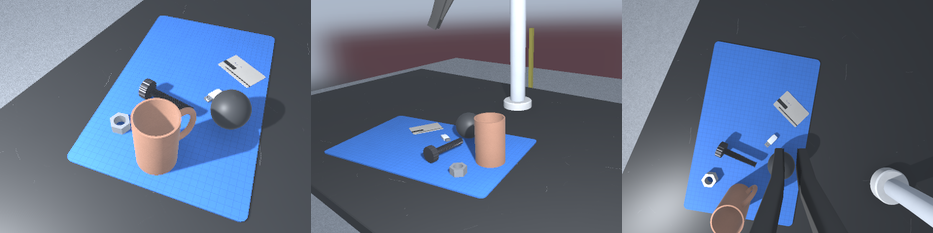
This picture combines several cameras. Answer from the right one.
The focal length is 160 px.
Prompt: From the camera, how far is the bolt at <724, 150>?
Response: It's 0.385 m away.

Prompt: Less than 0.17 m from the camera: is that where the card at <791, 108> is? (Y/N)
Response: N

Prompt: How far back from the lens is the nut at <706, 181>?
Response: Around 0.399 m.

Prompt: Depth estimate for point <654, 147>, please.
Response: 0.410 m, roughly.

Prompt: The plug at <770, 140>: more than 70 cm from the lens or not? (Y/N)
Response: N

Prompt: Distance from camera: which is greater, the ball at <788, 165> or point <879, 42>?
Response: Point <879, 42> is deeper.

